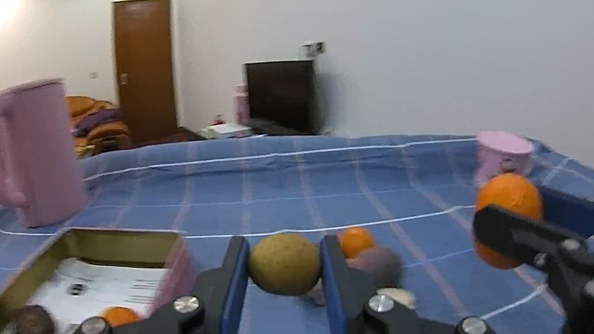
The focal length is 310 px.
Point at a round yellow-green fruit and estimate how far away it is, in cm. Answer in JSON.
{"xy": [285, 263], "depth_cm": 10.5}
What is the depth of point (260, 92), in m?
2.144
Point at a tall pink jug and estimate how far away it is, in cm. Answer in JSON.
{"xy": [25, 128], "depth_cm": 32.5}
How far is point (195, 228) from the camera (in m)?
0.371
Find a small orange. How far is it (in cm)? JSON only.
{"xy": [511, 192], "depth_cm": 11.6}
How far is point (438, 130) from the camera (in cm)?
122.8
